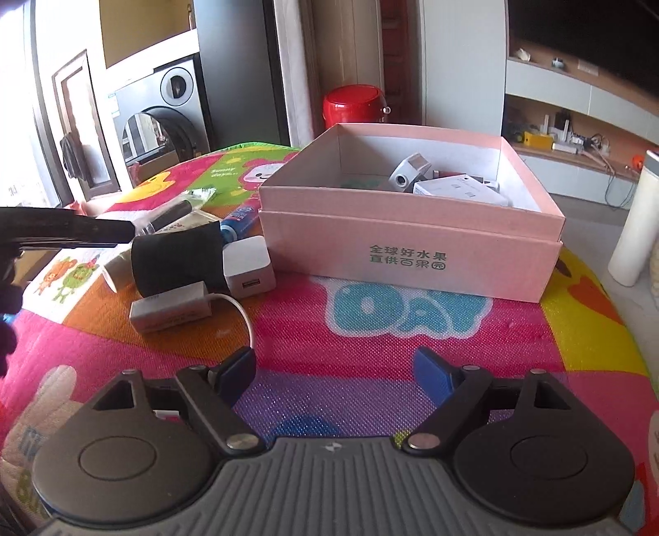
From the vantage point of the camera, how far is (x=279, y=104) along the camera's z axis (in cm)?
108.8

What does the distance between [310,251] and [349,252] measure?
27 mm

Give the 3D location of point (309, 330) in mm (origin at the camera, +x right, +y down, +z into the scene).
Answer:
(-14, 32, 186)

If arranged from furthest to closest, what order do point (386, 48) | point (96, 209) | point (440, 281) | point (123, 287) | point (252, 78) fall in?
point (96, 209)
point (386, 48)
point (252, 78)
point (123, 287)
point (440, 281)

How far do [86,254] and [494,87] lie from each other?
1755 mm

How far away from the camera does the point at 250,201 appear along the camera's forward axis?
1.008 ft

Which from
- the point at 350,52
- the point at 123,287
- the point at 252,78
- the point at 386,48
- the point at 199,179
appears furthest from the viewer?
the point at 386,48

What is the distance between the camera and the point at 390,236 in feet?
0.610

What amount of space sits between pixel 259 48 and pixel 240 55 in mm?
88

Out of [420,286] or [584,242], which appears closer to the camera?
[420,286]

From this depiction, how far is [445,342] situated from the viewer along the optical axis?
0.171 m

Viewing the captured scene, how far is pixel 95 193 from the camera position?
4.994 feet

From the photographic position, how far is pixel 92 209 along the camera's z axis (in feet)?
5.189

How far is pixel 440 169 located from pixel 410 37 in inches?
61.83

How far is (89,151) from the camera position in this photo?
1357 millimetres

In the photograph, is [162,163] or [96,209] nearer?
[162,163]

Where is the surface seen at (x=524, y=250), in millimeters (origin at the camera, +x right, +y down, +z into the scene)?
(116, -17, 161)

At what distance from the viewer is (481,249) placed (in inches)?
6.72

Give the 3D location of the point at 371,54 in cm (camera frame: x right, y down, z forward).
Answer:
(17.9, -104.7, 115.9)

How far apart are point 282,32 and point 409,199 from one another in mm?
1158

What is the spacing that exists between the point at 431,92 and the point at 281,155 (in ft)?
4.296

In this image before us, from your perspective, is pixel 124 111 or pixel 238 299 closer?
pixel 238 299

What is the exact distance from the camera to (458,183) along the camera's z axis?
27.9 centimetres
